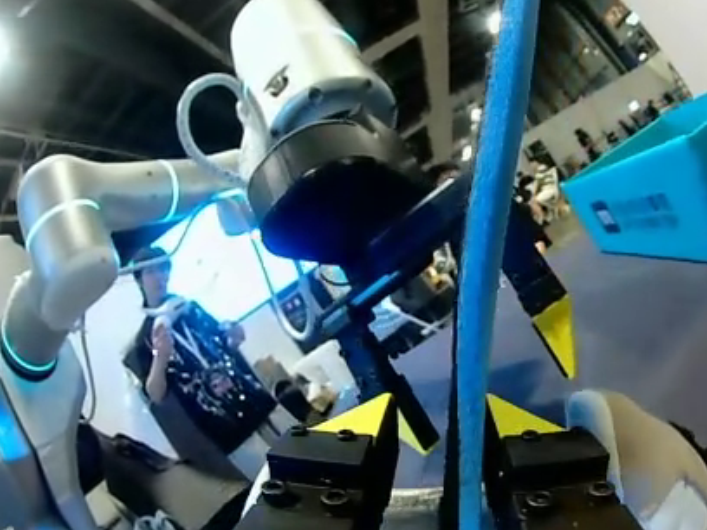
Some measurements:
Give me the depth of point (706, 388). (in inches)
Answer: 5.8 in
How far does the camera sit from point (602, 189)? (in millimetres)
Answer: 412 mm
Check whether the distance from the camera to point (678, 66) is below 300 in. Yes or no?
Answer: Yes
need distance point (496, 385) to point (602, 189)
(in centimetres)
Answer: 30.8 cm
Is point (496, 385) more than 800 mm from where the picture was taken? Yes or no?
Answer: No
